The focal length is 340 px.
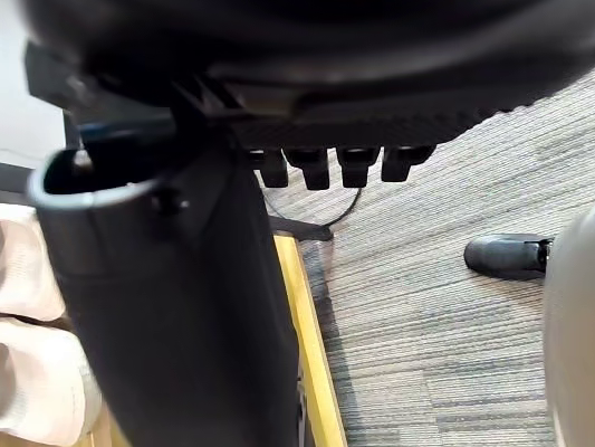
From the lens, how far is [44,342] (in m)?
0.250

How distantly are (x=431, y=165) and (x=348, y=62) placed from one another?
58.0 cm

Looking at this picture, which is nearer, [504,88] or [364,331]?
[504,88]

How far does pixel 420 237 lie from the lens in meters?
0.572

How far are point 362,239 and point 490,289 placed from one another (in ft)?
0.766

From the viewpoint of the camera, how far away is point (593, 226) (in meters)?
0.144

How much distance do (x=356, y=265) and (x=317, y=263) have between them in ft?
0.290

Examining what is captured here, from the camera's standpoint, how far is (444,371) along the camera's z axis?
526mm

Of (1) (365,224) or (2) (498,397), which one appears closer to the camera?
(2) (498,397)

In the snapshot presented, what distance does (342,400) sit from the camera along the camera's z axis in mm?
619

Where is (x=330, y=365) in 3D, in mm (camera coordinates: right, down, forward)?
(67, 279, 641)

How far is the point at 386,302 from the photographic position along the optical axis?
0.592 metres

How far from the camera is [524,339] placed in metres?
0.470

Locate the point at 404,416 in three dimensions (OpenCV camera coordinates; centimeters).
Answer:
(18.5, 33.2, 55.2)

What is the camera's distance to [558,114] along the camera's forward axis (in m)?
0.477

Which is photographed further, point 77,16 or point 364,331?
point 364,331

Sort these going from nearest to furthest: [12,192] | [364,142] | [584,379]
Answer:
[364,142], [584,379], [12,192]

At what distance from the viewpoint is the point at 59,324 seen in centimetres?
26.5

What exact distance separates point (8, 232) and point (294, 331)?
0.344 metres

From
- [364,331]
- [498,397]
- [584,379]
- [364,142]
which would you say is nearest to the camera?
[364,142]

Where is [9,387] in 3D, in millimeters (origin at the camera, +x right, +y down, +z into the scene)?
(-239, 136, 284)

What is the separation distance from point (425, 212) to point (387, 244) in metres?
0.087

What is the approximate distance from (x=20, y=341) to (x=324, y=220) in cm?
51.0
